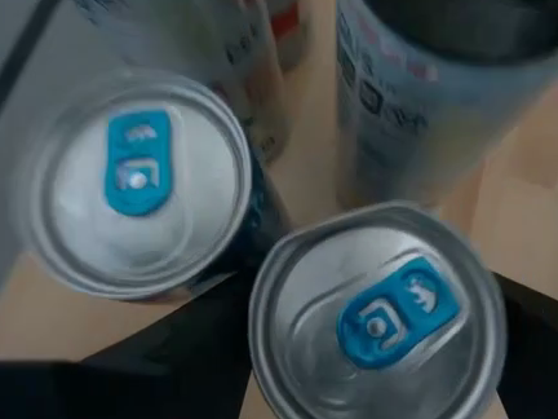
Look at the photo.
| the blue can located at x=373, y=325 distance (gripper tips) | 2.8 centimetres |
